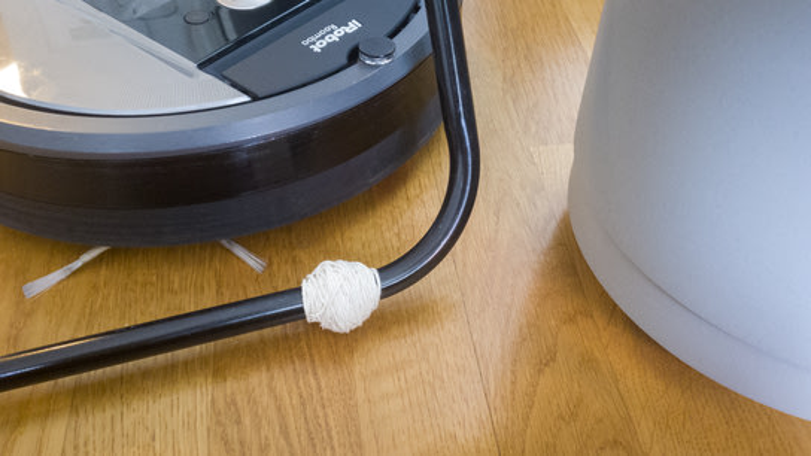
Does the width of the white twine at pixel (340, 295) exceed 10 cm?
no

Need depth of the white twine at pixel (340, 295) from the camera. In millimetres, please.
595

